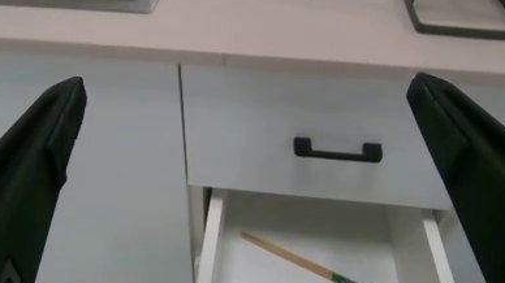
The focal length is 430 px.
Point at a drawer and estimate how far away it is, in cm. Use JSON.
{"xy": [372, 240], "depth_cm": 71.8}
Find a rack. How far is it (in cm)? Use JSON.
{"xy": [469, 31], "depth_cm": 44.7}
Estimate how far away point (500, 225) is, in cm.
9.0
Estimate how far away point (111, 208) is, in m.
0.635
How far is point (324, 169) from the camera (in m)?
0.537
